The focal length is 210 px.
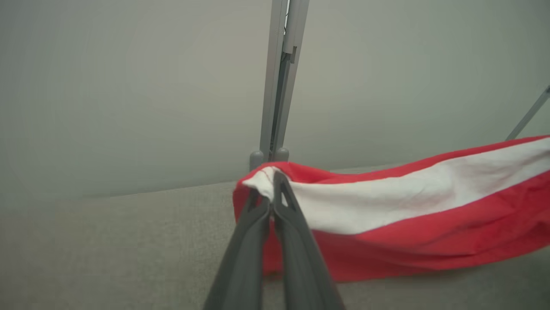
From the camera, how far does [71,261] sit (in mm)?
174

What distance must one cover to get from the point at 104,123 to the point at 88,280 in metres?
0.36

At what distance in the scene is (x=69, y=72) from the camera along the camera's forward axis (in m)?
0.34

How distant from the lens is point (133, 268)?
17.7 cm

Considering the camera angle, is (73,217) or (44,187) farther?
(44,187)

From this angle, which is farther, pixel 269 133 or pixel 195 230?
pixel 269 133

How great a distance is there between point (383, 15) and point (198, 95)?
0.44 metres

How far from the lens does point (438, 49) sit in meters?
0.53

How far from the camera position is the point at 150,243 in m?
0.20

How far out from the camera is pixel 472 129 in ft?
2.54

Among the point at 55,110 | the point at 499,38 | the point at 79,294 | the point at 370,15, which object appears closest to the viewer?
the point at 79,294

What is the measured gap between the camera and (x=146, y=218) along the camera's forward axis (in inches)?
8.90

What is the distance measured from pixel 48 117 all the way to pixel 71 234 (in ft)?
1.09

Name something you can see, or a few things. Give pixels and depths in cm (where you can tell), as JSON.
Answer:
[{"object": "grey post", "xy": [273, 81], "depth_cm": 47.8}, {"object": "garment", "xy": [430, 232]}]

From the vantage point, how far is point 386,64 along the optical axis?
1.719 feet

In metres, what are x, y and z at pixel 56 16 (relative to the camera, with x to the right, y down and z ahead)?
(-0.343, -0.232, 0.297)

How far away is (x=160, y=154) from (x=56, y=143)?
0.648 ft

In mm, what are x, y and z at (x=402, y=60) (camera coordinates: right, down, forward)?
(327, -269, 529)
